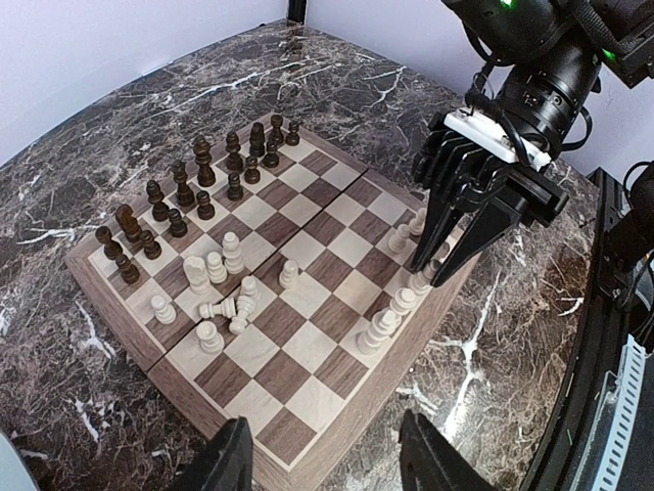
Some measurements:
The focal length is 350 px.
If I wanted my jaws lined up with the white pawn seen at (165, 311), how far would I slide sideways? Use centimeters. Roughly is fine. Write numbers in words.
Left: twelve centimetres
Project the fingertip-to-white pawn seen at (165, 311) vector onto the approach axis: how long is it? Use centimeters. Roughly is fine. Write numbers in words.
Fourteen centimetres
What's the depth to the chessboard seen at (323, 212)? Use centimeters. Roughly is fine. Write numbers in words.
Thirty-two centimetres
